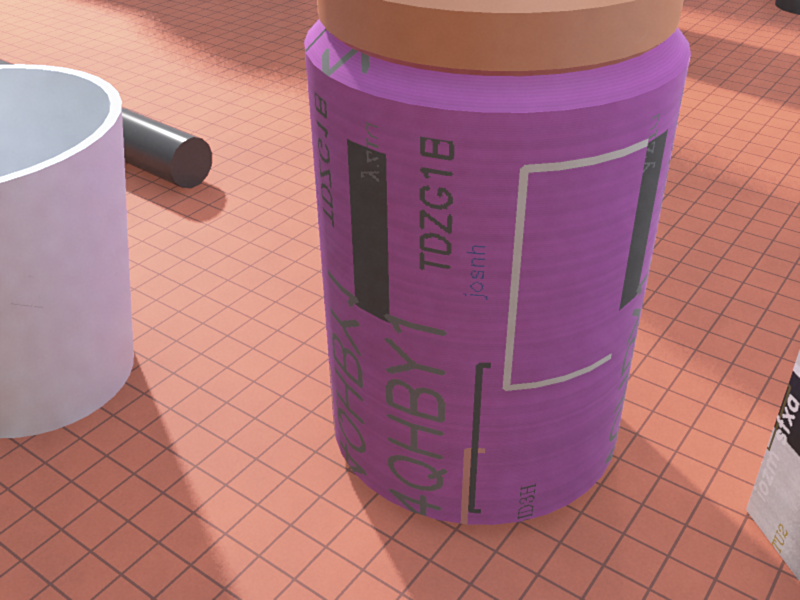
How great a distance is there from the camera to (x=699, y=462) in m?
0.261

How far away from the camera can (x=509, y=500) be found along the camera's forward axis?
9.04 inches

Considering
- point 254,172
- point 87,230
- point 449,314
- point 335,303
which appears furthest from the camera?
point 254,172

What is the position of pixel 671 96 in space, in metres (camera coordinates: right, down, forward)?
(0.057, -0.043, 0.181)

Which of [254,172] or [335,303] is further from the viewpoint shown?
[254,172]

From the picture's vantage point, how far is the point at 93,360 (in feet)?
0.885

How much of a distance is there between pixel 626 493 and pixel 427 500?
0.062m

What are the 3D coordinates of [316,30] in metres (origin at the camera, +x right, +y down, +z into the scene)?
(-0.019, -0.062, 0.197)

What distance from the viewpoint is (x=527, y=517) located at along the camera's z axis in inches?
9.26

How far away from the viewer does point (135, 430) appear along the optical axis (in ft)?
0.900

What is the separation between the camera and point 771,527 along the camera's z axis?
0.766 feet

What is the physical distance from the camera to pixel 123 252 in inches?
10.60

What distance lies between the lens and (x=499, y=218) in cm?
17.8

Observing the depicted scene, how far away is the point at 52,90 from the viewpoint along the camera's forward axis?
0.918 ft

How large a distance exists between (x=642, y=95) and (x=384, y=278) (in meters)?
0.068

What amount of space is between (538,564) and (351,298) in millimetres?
89

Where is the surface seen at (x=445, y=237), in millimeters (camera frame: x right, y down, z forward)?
(10, -13, 183)

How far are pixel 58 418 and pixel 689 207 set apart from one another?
27.8cm

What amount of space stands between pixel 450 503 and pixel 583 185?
0.099m

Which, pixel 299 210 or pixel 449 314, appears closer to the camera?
pixel 449 314

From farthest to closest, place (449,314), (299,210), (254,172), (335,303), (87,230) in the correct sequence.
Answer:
(254,172), (299,210), (87,230), (335,303), (449,314)

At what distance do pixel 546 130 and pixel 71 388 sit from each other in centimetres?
17.7
